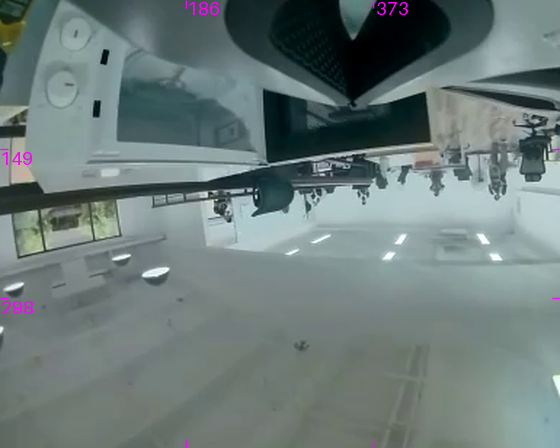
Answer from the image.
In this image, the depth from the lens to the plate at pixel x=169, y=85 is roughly 44.9 cm.
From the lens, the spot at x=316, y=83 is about 7.9 cm away.
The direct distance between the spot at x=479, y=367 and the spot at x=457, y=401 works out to 51.3 cm.
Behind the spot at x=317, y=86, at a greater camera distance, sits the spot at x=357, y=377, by 209.9 cm.
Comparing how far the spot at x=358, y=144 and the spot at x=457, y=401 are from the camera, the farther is the spot at x=457, y=401.
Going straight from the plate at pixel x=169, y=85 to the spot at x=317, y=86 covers 52.1 cm.
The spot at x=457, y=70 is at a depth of 4.5 cm.
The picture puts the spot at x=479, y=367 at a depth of 154.6 cm.
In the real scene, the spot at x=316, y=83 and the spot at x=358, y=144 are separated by 33.6 cm, point to point.
